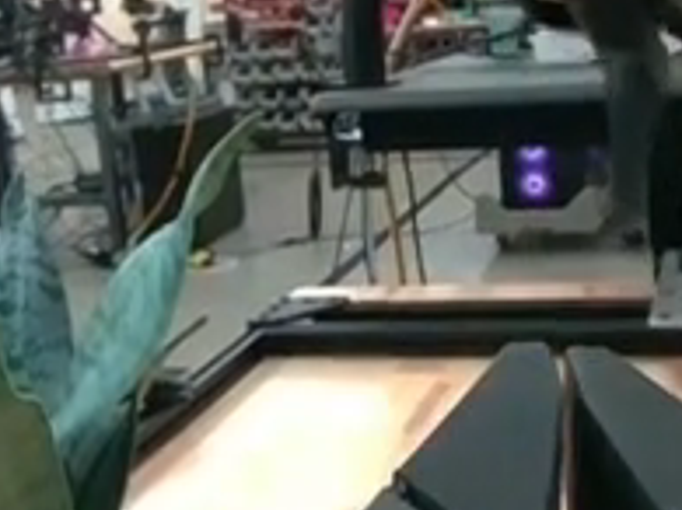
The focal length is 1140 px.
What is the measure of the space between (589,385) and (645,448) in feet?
0.05

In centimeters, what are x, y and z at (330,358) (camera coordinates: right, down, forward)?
(-0.5, 7.4, 83.5)

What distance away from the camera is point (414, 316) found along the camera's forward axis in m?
0.86

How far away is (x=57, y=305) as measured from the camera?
1.328 ft

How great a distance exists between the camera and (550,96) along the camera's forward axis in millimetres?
1108

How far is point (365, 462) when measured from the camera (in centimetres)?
65.5

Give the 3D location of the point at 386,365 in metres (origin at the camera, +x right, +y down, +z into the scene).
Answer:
(0.034, 0.077, 0.802)

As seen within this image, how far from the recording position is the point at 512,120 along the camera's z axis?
113.4 centimetres

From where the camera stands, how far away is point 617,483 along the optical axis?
79mm

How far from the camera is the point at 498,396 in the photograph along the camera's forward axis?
0.09 meters

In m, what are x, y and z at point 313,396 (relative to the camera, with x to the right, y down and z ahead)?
(-0.016, 0.093, 0.762)

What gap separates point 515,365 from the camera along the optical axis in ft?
0.33

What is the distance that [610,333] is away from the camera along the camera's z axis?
77.5 centimetres
